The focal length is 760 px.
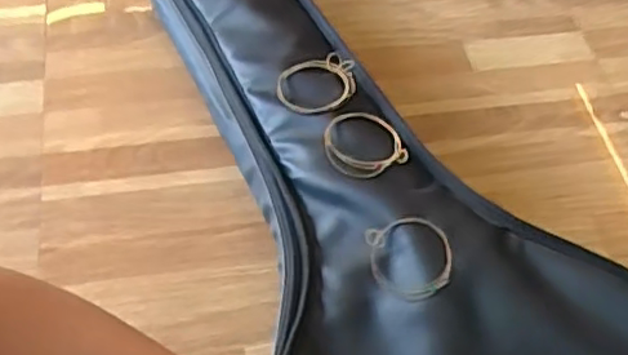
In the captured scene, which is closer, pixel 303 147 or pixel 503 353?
pixel 503 353

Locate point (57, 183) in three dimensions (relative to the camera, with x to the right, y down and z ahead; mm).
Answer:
(-240, 6, 708)

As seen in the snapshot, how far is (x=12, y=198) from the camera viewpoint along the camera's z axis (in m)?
0.690

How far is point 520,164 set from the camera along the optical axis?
75.5 cm

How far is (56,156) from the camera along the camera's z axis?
72.4cm

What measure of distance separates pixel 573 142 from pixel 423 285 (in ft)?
1.082

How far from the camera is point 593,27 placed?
0.880m

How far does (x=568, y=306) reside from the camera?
0.529m

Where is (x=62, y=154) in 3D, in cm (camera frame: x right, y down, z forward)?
(-24.2, -2.2, 72.8)

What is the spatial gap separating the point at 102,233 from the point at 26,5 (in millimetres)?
317

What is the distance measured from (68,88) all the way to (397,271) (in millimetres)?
420

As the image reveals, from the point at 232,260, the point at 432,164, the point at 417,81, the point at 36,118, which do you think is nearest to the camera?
the point at 432,164

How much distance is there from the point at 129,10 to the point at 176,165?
0.230 meters

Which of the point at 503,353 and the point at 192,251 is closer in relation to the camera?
the point at 503,353

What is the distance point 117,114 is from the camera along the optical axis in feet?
2.496

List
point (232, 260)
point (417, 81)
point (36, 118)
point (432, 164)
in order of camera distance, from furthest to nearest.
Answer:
point (417, 81) → point (36, 118) → point (232, 260) → point (432, 164)

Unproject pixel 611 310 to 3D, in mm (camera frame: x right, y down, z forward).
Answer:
(207, 92, 525)

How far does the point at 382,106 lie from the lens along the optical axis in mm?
639

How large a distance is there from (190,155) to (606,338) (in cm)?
40.9

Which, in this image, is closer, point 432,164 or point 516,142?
point 432,164

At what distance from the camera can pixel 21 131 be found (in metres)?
0.736

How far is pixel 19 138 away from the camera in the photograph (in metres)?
0.733

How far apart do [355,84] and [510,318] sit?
0.240 meters
